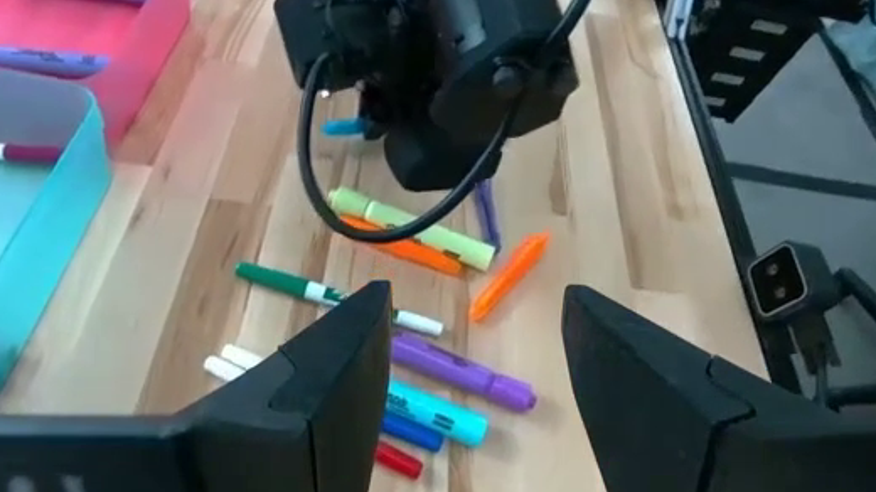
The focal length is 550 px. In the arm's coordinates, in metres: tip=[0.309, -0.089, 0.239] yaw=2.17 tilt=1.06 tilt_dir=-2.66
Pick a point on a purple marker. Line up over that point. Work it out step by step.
Purple marker: at (421, 356)
Where the gripper would land: below the picture
Error right in the picture ~ 0.023 m
Error up in the picture ~ 0.092 m
Picture right, in the arm's axes = (cos(yaw), sin(yaw)) = (cos(2.17), sin(2.17)) = (-0.564, 0.826)
Picture up, in the arm's axes = (-sin(yaw), cos(yaw)) = (-0.826, -0.564)
Move = error right * picture right + error up * picture up = 0.023 * (-0.564, 0.826) + 0.092 * (-0.826, -0.564) = (-0.089, -0.033) m
Target = tip + move = (0.309, -0.089) + (-0.089, -0.033) = (0.220, -0.122) m
Distance to move = sqrt((-0.089)**2 + (-0.033)**2) = 0.095 m
Lined up before moving (within 0.02 m)? 0.095 >= 0.02, so no
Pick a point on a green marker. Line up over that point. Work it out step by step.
Green marker: at (297, 287)
Where the gripper would land: below the picture
Error right in the picture ~ -0.058 m
Error up in the picture ~ 0.134 m
Picture right, in the arm's axes = (cos(yaw), sin(yaw)) = (cos(2.17), sin(2.17)) = (-0.564, 0.826)
Picture up, in the arm's axes = (-sin(yaw), cos(yaw)) = (-0.826, -0.564)
Move = error right * picture right + error up * picture up = -0.058 * (-0.564, 0.826) + 0.134 * (-0.826, -0.564) = (-0.078, -0.123) m
Target = tip + move = (0.309, -0.089) + (-0.078, -0.123) = (0.231, -0.212) m
Distance to move = sqrt((-0.078)**2 + (-0.123)**2) = 0.146 m
Lined up before moving (within 0.02 m)? 0.146 >= 0.02, so no
